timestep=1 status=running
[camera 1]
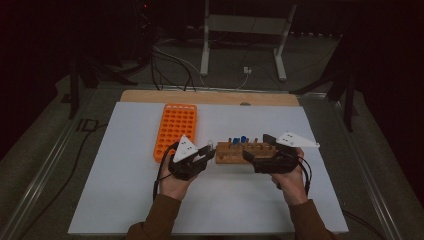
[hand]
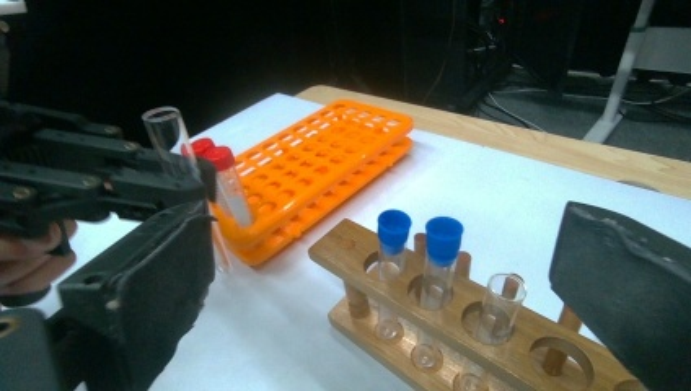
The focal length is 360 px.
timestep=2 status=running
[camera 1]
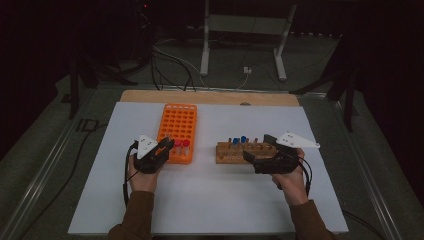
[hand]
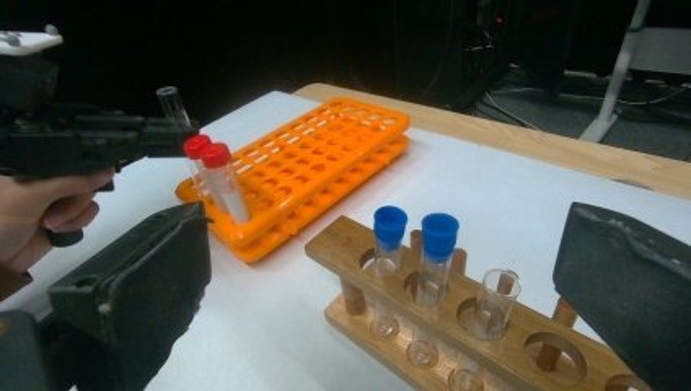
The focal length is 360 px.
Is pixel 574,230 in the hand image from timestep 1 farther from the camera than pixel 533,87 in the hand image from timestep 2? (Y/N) N
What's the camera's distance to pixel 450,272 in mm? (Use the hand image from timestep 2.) 185 mm
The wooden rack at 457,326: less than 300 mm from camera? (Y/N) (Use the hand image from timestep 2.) Y
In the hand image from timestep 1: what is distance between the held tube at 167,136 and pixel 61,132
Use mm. 70 mm
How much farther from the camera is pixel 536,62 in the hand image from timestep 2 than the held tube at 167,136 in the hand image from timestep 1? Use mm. 1480 mm
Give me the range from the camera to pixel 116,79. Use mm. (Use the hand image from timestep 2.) 935 mm
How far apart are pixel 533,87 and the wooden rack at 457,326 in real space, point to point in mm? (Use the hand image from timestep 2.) 2059 mm
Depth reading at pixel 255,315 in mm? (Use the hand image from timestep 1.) 286 mm
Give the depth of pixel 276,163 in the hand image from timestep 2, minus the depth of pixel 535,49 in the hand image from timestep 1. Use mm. -1306 mm
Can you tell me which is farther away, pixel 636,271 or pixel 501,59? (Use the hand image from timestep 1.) pixel 501,59
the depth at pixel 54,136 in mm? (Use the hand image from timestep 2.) 233 mm
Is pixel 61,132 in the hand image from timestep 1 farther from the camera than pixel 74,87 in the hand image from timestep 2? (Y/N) N
